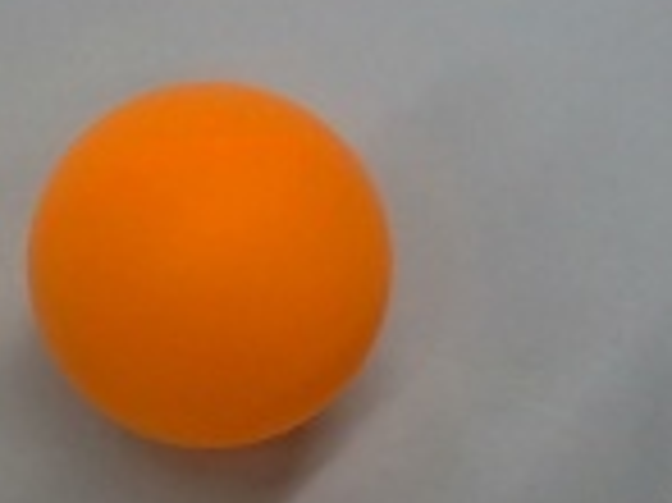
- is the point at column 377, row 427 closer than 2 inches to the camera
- no
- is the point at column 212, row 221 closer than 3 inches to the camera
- no
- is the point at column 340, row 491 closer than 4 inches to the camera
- no
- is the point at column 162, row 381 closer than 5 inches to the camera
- yes
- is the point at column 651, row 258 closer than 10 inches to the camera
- yes
